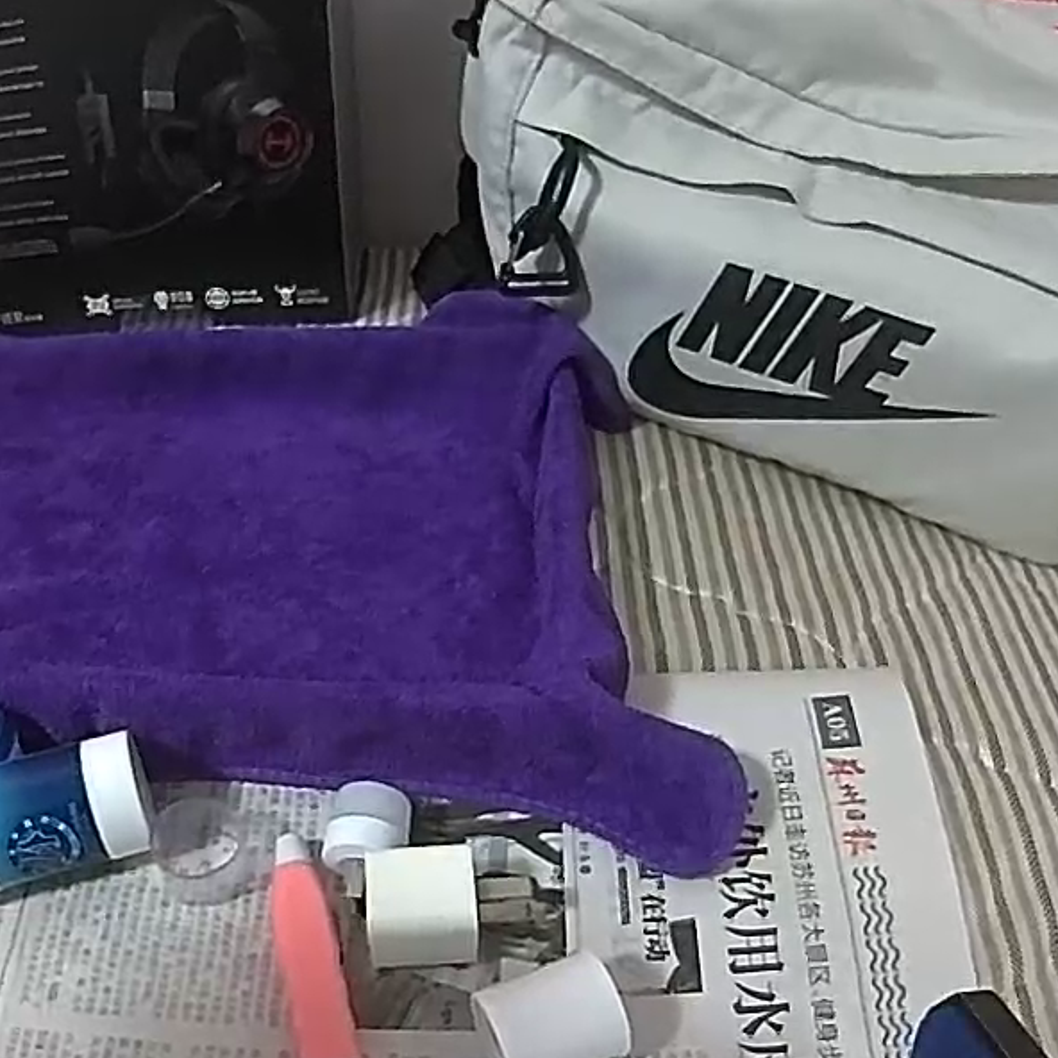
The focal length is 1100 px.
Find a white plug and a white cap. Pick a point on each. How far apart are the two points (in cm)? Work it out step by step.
White plug: at (424, 903), depth ~ 27.6 cm
White cap: at (553, 1023), depth ~ 25.2 cm
Offset across the image ~ 4.0 cm
Depth offset = 27.6 - 25.2 = 2.4 cm
Straight-line distance = sqrt(offset across the image**2 + depth offset**2) = sqrt(4.0**2 + 2.4**2) = 4.7 cm
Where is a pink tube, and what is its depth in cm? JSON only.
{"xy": [320, 1005], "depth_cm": 27.1}
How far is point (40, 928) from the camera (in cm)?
29.9
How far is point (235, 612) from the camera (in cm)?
38.0
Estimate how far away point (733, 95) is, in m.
0.37
